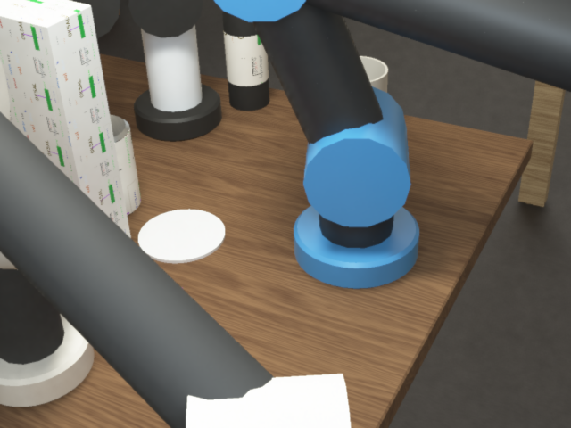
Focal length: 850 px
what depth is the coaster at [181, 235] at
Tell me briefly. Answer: About 98.9 cm.
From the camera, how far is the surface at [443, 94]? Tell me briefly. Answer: Close to 274.2 cm.
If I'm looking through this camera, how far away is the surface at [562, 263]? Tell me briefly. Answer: Close to 201.4 cm.
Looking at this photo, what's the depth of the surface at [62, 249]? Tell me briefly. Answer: 51.9 cm.
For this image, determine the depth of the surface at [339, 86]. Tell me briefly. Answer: Roughly 80.5 cm.
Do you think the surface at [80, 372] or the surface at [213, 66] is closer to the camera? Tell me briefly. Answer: Closer: the surface at [80, 372]
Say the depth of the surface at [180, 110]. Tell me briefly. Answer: Close to 117.6 cm.
